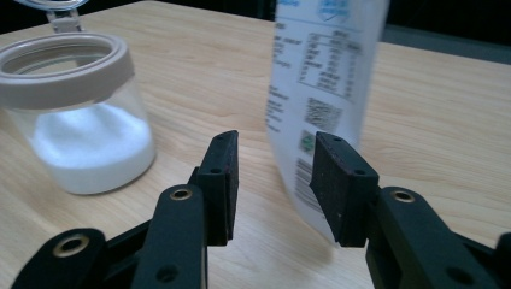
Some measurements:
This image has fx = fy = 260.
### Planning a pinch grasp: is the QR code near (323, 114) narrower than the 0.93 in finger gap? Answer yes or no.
Yes

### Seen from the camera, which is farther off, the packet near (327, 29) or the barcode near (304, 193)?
The barcode is the more distant one.

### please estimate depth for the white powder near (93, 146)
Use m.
0.168 m or so.

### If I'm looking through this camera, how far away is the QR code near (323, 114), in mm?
The camera is 142 mm from the QR code near (323, 114).

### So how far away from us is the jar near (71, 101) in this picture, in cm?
The camera is 14.4 cm from the jar near (71, 101).

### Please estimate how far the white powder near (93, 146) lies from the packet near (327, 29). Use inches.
Somewhere around 6.2 in.

